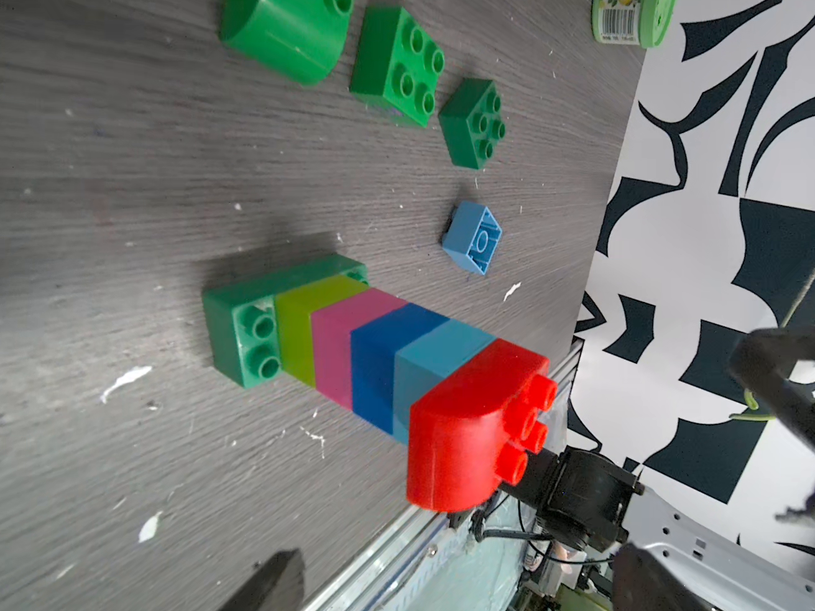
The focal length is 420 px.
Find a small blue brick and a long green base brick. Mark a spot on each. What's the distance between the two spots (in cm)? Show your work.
Small blue brick: at (407, 323), depth ~ 14.2 cm
Long green base brick: at (241, 304), depth ~ 14.4 cm
Offset across the image ~ 5.8 cm
Depth offset = 14.4 - 14.2 = 0.2 cm
Distance = sqrt(offset across the image**2 + depth offset**2) = sqrt(5.8**2 + 0.2**2) = 5.8 cm
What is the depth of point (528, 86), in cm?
29.9
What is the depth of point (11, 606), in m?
0.13
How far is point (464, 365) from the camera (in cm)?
12.4
